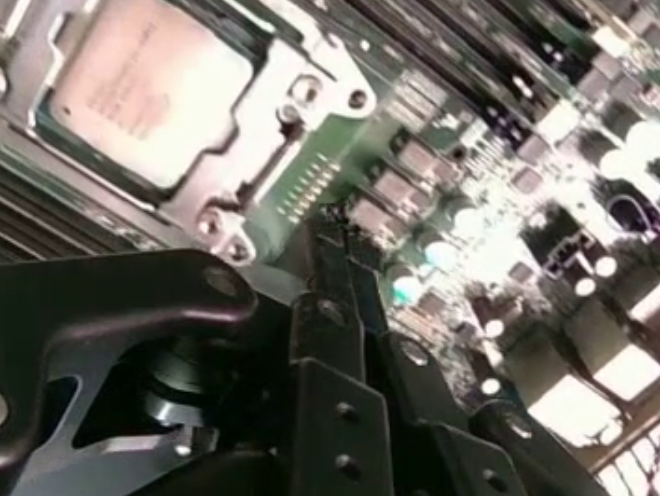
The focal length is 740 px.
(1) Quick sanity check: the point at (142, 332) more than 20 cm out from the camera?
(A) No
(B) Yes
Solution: A
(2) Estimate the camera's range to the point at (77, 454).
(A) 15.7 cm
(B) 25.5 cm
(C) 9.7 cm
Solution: C
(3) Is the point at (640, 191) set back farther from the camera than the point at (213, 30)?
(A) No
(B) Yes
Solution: B
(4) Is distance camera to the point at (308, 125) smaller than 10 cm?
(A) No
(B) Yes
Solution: A
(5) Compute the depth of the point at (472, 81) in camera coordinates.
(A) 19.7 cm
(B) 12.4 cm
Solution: A
